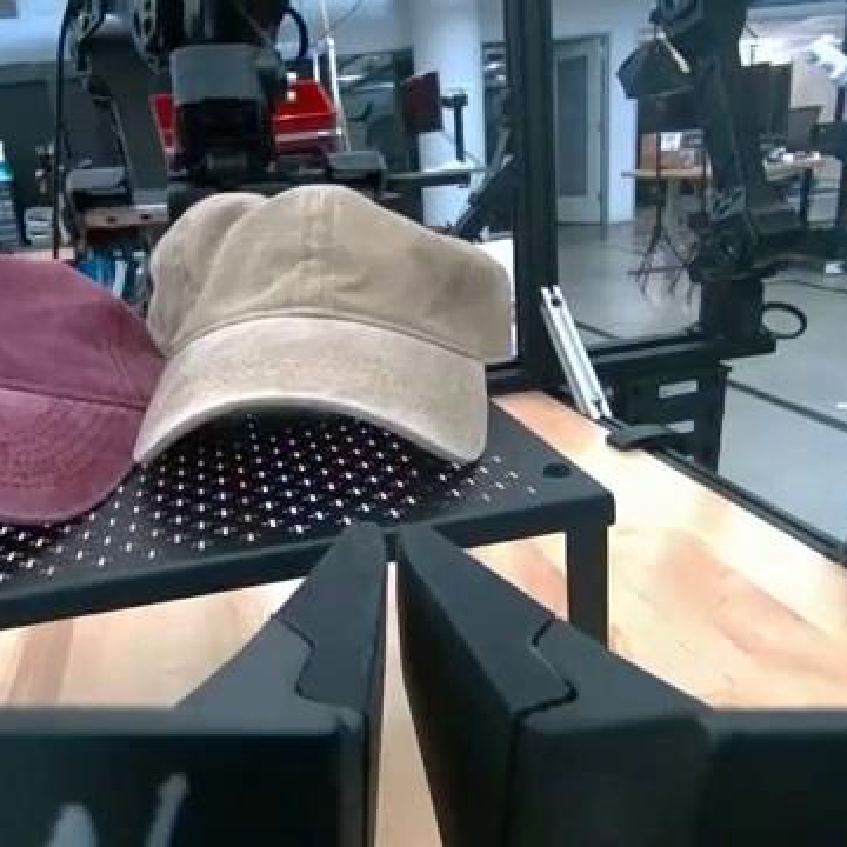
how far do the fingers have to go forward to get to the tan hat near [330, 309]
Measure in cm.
Roughly 19.4 cm.
